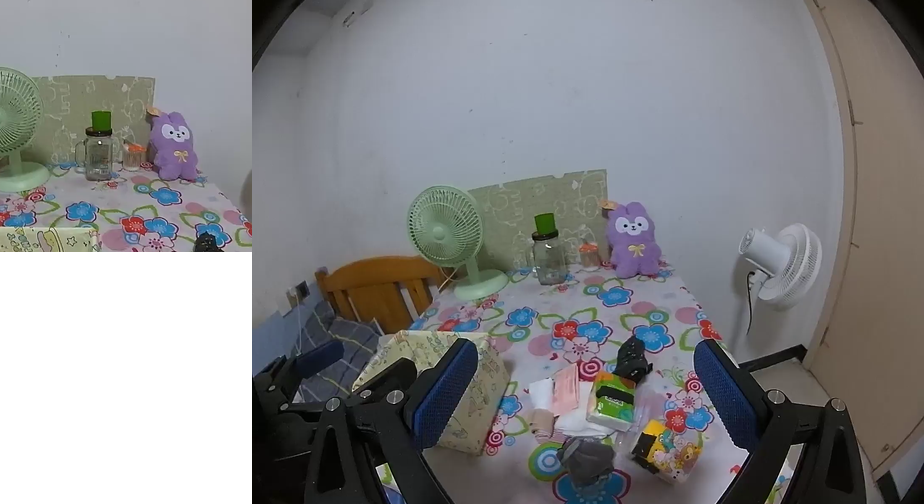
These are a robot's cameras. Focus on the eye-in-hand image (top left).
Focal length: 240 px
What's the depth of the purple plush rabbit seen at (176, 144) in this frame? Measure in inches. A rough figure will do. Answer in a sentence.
From the lens, the purple plush rabbit seen at (176, 144) is about 27 inches away.

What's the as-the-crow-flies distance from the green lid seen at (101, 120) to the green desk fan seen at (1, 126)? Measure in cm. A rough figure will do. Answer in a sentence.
A string stretched from the green lid seen at (101, 120) to the green desk fan seen at (1, 126) would measure 25 centimeters.

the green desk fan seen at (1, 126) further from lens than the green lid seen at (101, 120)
no

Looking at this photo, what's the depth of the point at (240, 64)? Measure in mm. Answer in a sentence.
The z-distance from the camera to the point at (240, 64) is 797 millimeters.

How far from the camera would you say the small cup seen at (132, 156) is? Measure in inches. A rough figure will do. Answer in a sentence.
The small cup seen at (132, 156) has a depth from the camera of 28 inches.

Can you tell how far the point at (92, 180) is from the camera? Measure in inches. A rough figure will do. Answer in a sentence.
The distance between the lens and the point at (92, 180) is 25 inches.

